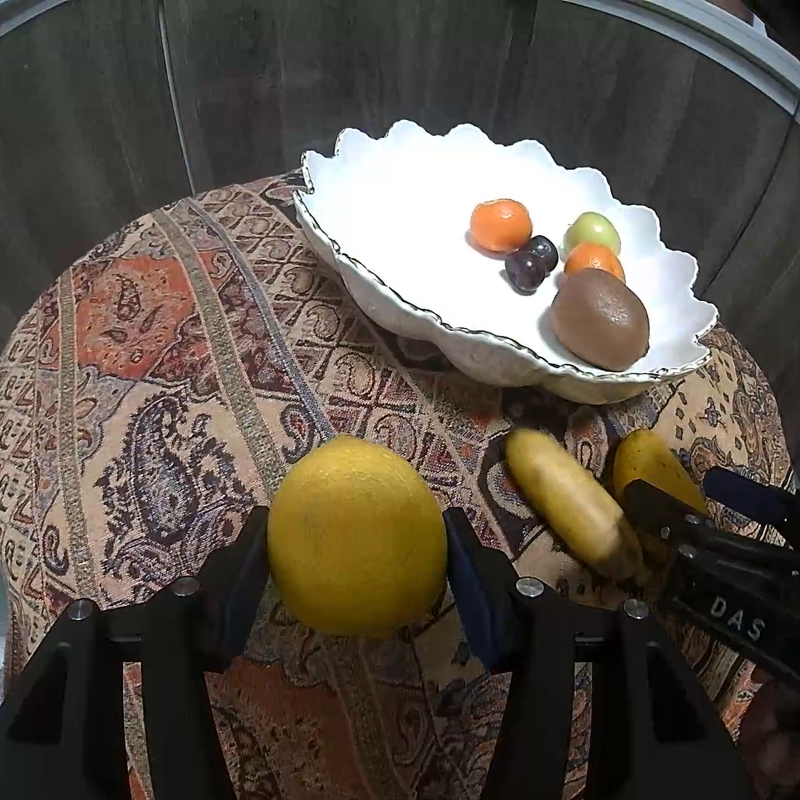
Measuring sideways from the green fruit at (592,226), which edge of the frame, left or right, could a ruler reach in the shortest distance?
right

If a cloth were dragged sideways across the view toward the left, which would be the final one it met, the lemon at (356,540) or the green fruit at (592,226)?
the lemon

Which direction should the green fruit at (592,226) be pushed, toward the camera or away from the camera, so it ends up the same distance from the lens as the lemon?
toward the camera

